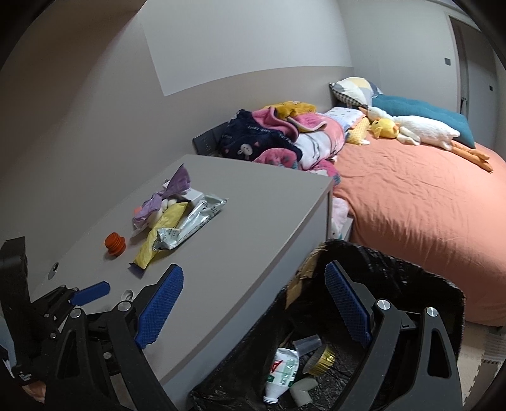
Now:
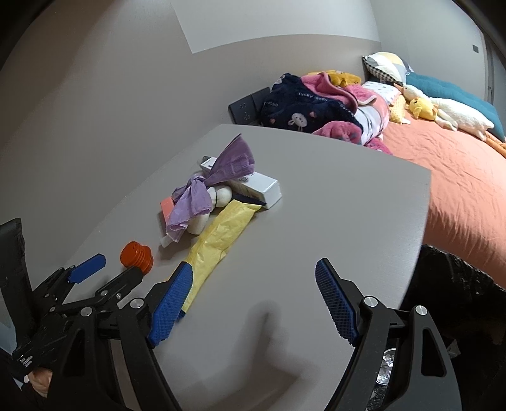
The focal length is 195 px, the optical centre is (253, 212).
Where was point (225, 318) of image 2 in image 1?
[160, 273]
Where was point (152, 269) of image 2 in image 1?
[124, 252]
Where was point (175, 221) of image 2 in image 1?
[139, 216]
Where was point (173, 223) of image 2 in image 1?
[137, 217]
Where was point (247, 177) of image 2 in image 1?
[185, 191]
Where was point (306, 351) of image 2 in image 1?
[200, 290]
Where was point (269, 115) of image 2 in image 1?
[225, 146]
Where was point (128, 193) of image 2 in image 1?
[112, 206]
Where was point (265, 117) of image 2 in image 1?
[222, 147]
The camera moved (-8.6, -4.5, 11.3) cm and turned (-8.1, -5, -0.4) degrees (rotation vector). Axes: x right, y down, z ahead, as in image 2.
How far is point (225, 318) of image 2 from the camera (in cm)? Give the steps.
Same point in image 1: (160, 273)
Lens distortion: too large to triangulate
Depth ~ 15.4 cm
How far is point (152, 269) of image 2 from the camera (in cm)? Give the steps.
Same point in image 1: (124, 252)
Lens distortion: too large to triangulate
Depth ~ 21.3 cm
